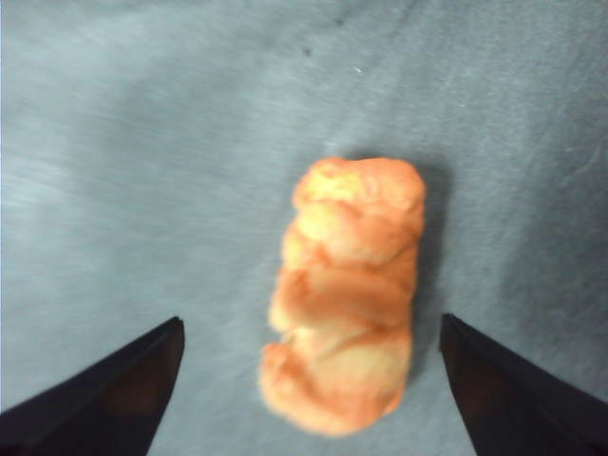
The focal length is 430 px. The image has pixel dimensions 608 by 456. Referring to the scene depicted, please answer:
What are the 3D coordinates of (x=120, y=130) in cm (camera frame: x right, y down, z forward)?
(-11.2, -5.6, 25.3)

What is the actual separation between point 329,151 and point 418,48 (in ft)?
0.224

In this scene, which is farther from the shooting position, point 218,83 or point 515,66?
point 218,83

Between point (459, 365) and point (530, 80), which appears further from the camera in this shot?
point (530, 80)

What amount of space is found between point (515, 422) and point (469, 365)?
0.018 m

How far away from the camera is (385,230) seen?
0.171 meters

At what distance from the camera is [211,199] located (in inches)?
8.95

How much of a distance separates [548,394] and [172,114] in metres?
0.228

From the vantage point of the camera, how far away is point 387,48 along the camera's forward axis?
0.221 meters

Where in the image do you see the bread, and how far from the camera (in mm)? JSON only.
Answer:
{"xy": [346, 290], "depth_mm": 165}

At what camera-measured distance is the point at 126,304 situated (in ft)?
0.740

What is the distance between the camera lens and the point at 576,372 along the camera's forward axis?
0.171 m

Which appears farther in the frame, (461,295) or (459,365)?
(461,295)

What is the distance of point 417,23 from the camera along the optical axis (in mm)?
220

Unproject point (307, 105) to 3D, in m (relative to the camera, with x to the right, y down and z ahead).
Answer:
(-0.002, -0.064, 0.226)

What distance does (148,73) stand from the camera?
0.257 metres

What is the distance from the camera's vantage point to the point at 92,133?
0.844ft

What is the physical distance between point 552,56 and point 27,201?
0.970 feet
